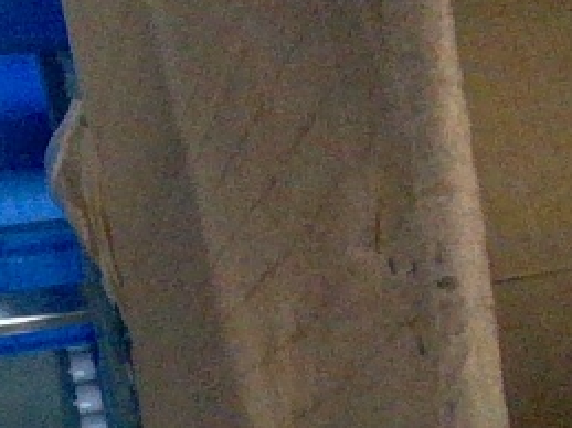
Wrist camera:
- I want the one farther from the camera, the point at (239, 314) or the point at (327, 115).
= point at (239, 314)
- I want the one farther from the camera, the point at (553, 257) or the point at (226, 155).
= point at (553, 257)
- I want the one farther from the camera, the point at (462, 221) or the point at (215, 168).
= point at (215, 168)
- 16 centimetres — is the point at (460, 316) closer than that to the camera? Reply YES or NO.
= YES
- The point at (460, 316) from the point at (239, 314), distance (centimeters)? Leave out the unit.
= 5.1
